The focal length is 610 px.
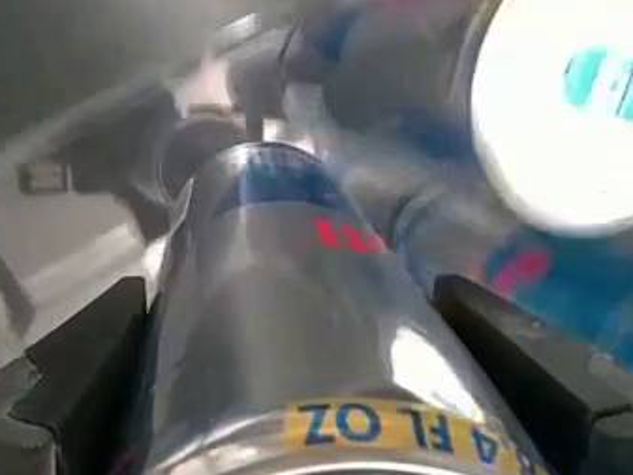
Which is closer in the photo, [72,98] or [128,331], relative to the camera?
[128,331]

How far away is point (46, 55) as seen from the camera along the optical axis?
212 millimetres

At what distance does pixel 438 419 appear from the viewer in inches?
2.54

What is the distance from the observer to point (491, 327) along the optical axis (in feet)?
0.289

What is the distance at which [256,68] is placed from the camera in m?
0.238

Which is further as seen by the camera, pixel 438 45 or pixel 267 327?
pixel 438 45

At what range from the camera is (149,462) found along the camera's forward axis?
0.061 metres

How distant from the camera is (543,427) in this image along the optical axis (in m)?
0.075

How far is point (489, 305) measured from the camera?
0.320 feet

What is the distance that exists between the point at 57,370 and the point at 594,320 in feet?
0.435

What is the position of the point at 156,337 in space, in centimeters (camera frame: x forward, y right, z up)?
(8.4, -2.2, -1.4)

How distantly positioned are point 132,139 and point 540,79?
0.516ft

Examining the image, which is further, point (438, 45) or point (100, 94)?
point (100, 94)

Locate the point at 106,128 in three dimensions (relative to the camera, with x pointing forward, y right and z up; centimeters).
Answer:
(22.5, -8.2, 4.2)

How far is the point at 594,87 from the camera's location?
124 mm

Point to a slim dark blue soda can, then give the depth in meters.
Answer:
[262,295], 0.080 meters

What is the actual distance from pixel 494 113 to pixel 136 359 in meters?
0.080

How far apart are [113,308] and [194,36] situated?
0.546 feet
